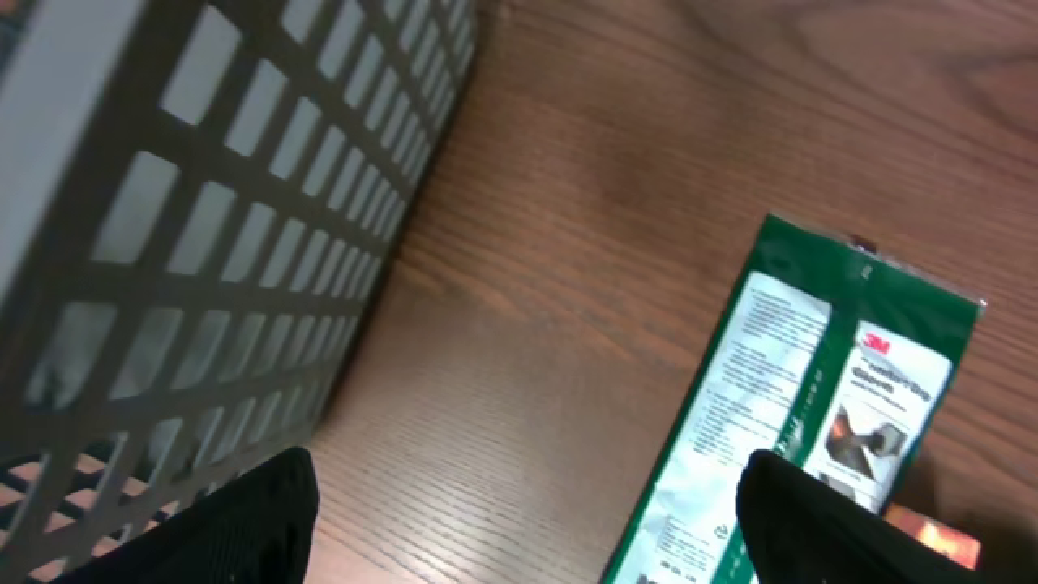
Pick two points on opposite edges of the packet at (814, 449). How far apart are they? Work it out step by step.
Real span: about 12.9 cm
Endpoints: (689, 392), (894, 486)
Span in the image = sqrt((894 - 689)^2 + (486 - 392)^2) = 226 px
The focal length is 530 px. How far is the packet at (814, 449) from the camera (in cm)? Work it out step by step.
Distance from the camera = focal length * real span / span in the image = 530 * 12.9 / 226 = 30.3 cm
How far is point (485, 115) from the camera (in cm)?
35.9
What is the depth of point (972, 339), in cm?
32.0
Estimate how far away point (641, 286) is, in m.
0.34
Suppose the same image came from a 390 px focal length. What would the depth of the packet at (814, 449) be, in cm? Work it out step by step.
Distance from the camera = focal length * real span / span in the image = 390 * 12.9 / 226 = 22.3 cm
